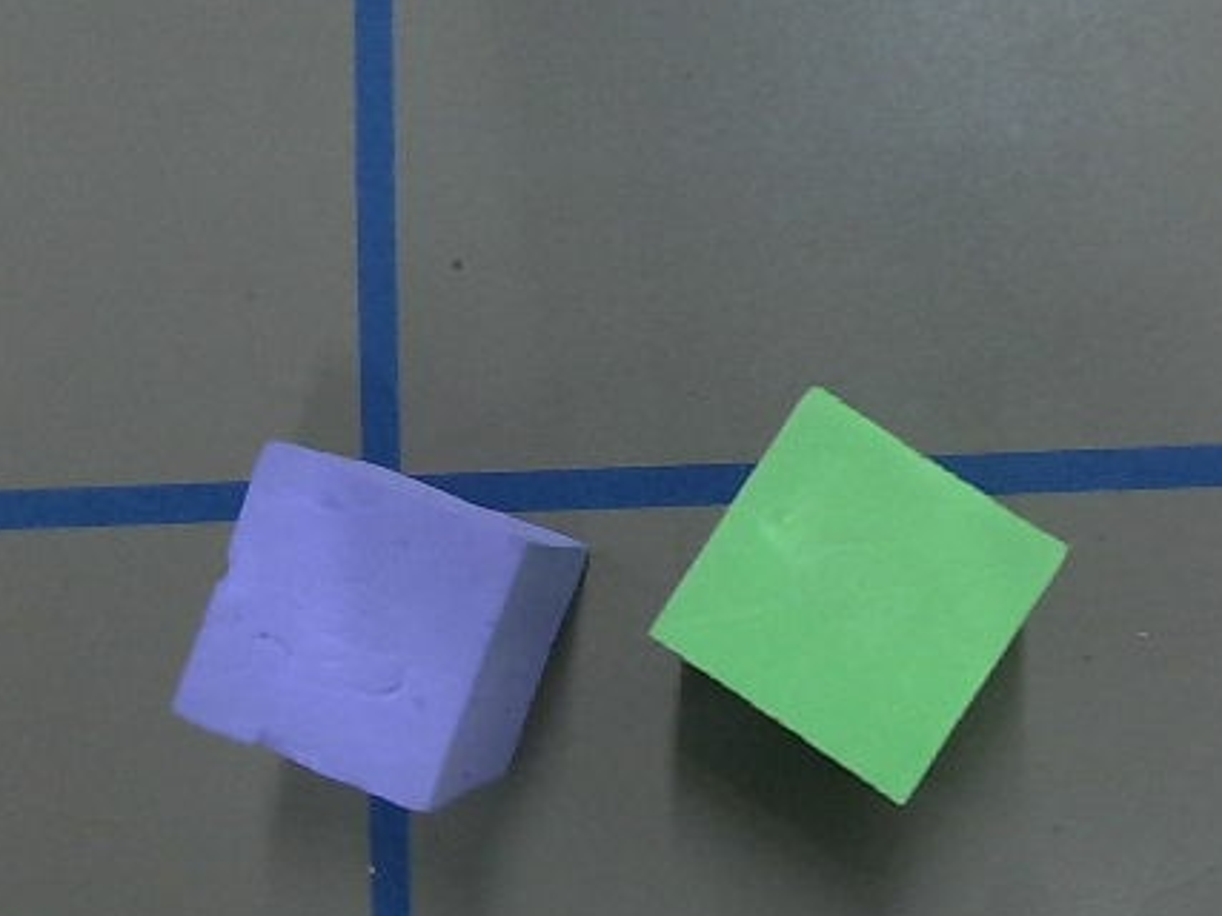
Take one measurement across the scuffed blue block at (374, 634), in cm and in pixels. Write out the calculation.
Physical size ≈ 6.2 cm
Opposite edges: (322, 772), (430, 488)
Apparent size = √((430 − 322)² + (772 − 488)²) = 304 px
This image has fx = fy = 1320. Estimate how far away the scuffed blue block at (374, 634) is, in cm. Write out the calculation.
Distance from the camera = focal length × physical size ÷ apparent size = 1320 × 6.2 ÷ 304 = 26.9 cm
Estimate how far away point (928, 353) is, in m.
0.317
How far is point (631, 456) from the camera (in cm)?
32.3
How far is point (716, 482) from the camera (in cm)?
32.2
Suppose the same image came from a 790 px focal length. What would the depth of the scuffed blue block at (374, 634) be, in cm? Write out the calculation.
Distance from the camera = focal length × physical size ÷ apparent size = 790 × 6.2 ÷ 304 = 16.1 cm
